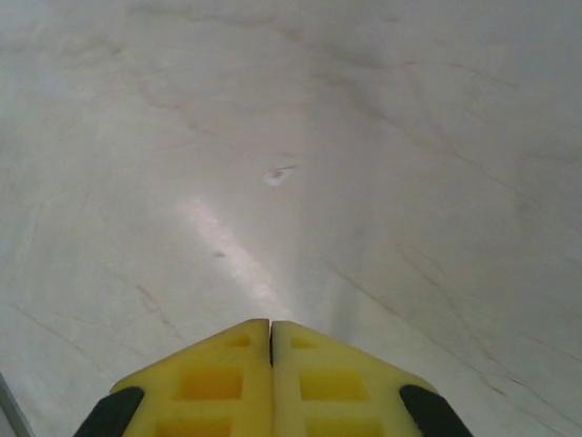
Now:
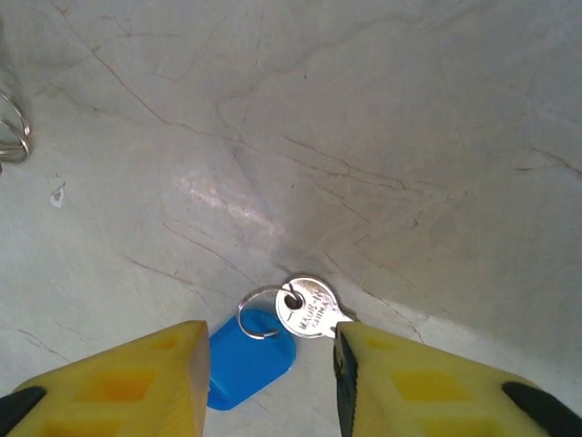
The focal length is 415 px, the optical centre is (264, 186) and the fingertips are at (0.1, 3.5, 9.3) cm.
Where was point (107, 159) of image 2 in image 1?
[362, 162]
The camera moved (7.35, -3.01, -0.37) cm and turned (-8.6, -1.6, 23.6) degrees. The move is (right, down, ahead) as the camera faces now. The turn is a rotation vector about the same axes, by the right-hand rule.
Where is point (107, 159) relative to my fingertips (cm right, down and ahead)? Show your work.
Match in image 1: (362, 162)
Lens distortion: small
Without the rotation = (362, 162) rotated by (8.6, 1.6, -23.6) degrees = (345, 59)
Disparity in x = 345 - 107 = 238 px
Pixels from centre = 345 - 264 = 81 px
Depth = (focal length * move right - pixels from centre * move ahead) / disparity = (415 * 7.35 - 81 * (-0.37)) / 238 = (3050.25 - (-29.97)) / 238 = 3080.22 / 238 = 12.9 cm
Right of the camera = (x - centre x) * depth / focal length = (107 - 264) * 12.9 / 415 = -4.9 cm
Down from the camera = (y - centre y) * depth / focal length = (159 - 186) * 12.9 / 415 = -0.8 cm
Offset = (right, down, depth) - fingertips = (-4.9, -0.8, 12.9) - (0.1, 3.5, 9.3) = (-5.0, -4.3, 3.6) cm
Between the fingers? no
